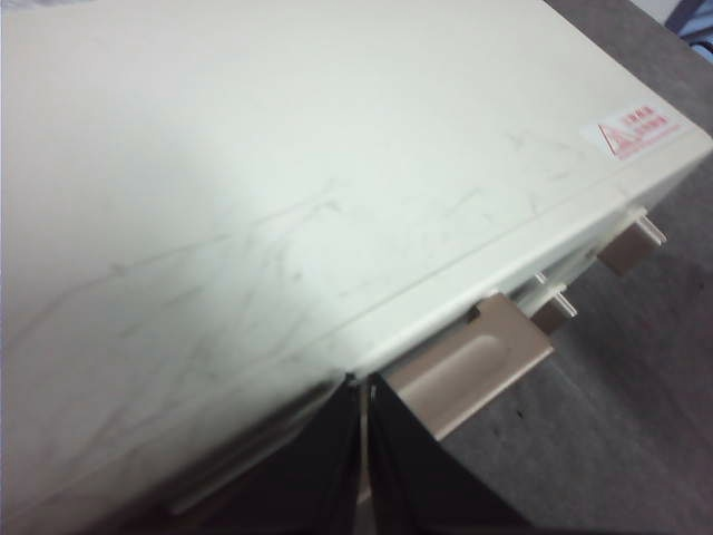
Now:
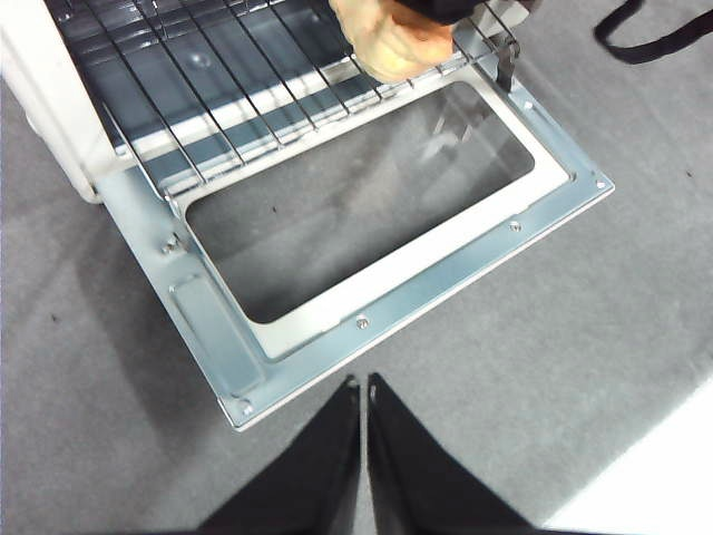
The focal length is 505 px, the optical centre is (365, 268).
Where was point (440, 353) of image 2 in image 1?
out of view
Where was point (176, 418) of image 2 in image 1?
out of view
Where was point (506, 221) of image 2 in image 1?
out of view
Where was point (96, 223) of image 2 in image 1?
out of view
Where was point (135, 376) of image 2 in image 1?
out of view
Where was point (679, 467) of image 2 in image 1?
out of view
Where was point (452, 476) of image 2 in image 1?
on the gripper
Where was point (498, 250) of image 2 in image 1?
out of view
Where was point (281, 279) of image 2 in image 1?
out of view
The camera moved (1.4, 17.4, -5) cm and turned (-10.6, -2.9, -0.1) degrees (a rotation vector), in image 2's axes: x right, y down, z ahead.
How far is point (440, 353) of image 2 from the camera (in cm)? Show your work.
Same point in image 1: out of view, so can't triangulate
Depth: about 32.9 cm
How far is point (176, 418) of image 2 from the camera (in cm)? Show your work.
Same point in image 1: out of view, so can't triangulate
Depth: about 28.7 cm
